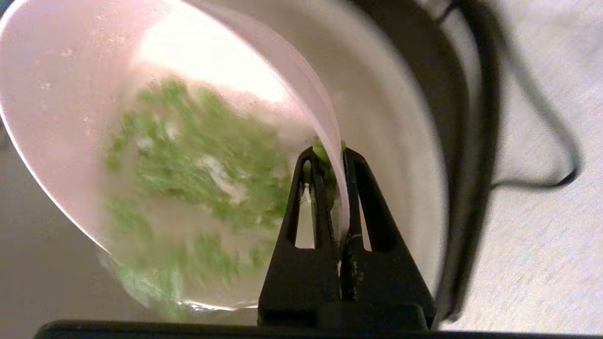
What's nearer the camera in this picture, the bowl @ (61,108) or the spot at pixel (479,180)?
the bowl @ (61,108)
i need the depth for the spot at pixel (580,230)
27.8 centimetres
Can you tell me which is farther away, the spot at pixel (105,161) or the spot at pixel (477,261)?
the spot at pixel (477,261)
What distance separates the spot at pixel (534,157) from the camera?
28.9 centimetres
